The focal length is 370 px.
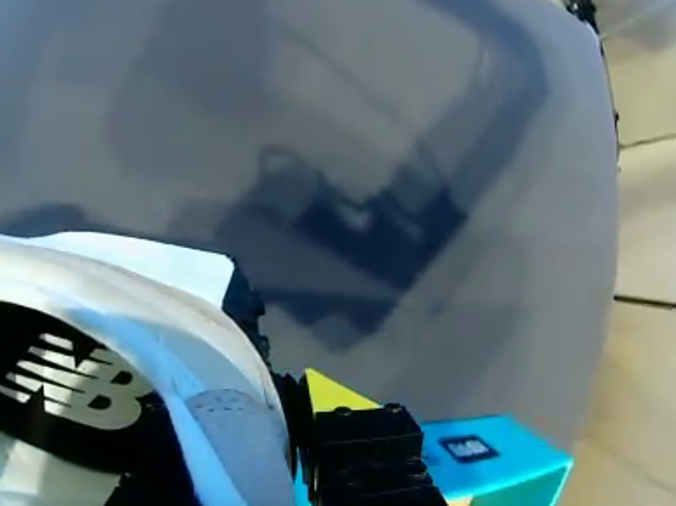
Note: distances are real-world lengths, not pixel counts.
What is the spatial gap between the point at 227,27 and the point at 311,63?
0.100 m

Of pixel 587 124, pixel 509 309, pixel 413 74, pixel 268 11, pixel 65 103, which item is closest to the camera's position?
pixel 65 103

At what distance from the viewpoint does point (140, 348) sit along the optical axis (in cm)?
6.8

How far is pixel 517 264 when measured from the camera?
426 millimetres

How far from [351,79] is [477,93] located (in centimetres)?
16.7

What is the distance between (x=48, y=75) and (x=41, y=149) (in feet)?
0.289

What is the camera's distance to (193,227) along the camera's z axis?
32.7cm

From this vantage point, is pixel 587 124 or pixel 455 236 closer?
pixel 455 236

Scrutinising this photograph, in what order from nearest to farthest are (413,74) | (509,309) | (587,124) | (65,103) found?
(65,103) < (413,74) < (509,309) < (587,124)

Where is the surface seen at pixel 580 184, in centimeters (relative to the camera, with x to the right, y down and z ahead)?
(37.0, -9.4, 46.1)

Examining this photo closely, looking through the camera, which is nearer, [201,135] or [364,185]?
[201,135]

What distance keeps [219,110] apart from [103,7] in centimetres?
20.4

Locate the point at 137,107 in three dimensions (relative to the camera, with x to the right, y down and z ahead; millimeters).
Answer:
(-196, -145, 307)

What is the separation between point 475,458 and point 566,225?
329 millimetres

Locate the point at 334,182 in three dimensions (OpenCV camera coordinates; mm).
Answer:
(-3, -70, 361)

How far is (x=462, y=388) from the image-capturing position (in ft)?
1.345

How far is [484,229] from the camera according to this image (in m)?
0.410

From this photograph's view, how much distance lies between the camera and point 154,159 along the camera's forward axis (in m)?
0.314

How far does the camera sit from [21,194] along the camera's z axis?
27.5cm

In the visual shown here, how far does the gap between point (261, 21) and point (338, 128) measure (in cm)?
14.7

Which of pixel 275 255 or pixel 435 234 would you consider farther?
pixel 435 234

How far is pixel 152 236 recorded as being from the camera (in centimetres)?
31.7

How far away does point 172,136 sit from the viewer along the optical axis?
31.8 cm
